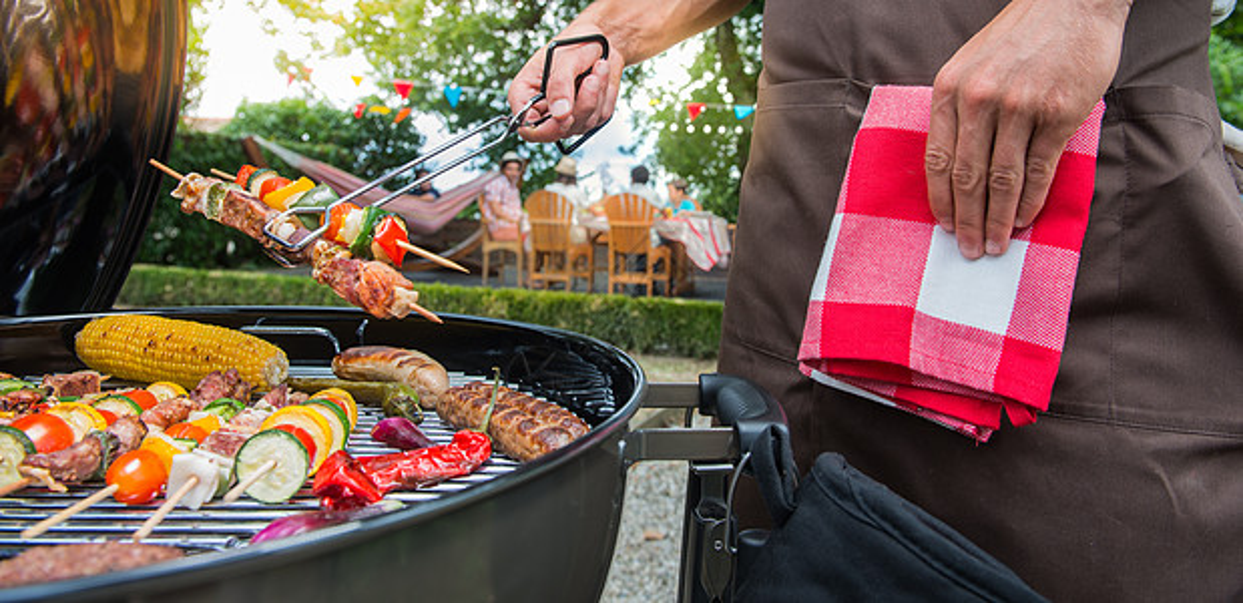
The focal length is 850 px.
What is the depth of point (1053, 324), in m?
0.531
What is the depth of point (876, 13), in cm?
61.7
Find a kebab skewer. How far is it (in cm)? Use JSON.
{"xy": [318, 256], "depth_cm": 68.3}
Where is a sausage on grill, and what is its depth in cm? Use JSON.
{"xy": [513, 419], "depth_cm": 61.9}
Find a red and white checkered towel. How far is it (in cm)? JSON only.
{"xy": [936, 292], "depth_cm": 56.0}
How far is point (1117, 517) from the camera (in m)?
0.561
